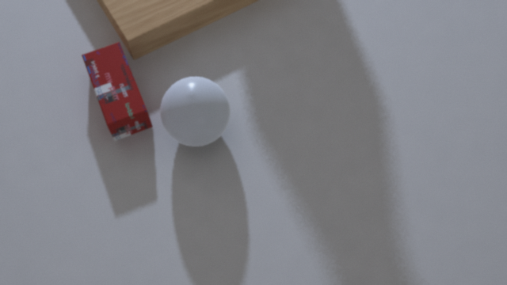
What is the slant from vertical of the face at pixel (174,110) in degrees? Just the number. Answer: 51
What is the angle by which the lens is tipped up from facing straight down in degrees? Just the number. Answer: 27
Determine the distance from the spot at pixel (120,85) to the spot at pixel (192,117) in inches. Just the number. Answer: 2.2
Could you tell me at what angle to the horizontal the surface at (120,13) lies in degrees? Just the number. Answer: 0
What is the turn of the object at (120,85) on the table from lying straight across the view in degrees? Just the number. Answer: 67
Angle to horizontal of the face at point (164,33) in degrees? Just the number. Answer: 90
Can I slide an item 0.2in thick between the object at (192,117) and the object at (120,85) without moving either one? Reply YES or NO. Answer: YES
